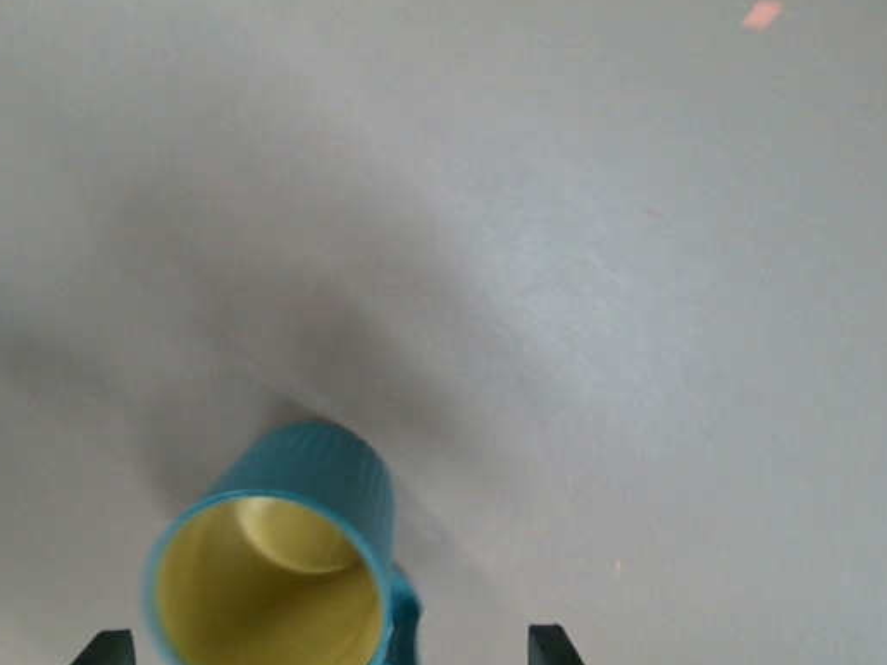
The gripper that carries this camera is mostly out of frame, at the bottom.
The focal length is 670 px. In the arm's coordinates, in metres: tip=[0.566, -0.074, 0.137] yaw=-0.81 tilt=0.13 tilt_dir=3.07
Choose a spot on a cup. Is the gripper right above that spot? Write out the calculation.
Cup: at (278, 588)
Spot straight below the gripper: (373, 485)
Gap right in the picture ≈ -0.041 m
Gap up in the picture ≈ -0.046 m
Picture right, in the arm's axes = (cos(yaw), sin(yaw)) = (cos(-0.81), sin(-0.81)) = (0.689, -0.724)
Picture up, in the arm's axes = (-sin(yaw), cos(yaw)) = (0.724, 0.689)
Move = gap right × picture right + gap up × picture up = -0.041 × (0.689, -0.724) + (-0.046) × (0.724, 0.689) = (-0.062, -0.002) m
Goal = tip + move = (0.566, -0.074) + (-0.062, -0.002) = (0.504, -0.076) m
Distance to move = √((-0.062)² + (-0.002)²) = 0.062 m
Lined up (within 0.02 m)? 0.062 ≥ 0.02, so no
